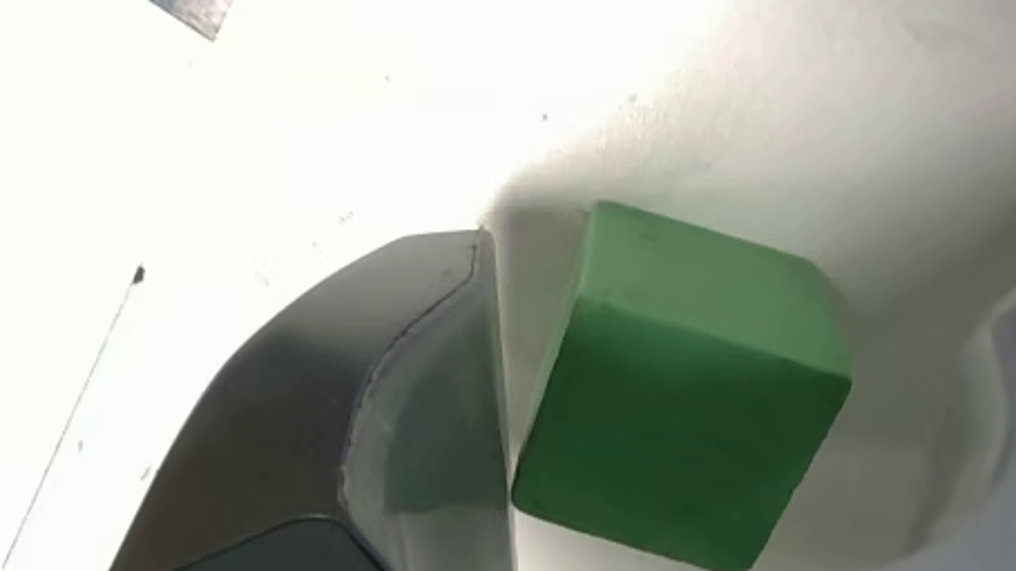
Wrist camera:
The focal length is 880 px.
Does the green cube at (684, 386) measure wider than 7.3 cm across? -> no
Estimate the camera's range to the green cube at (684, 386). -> 12.0 cm
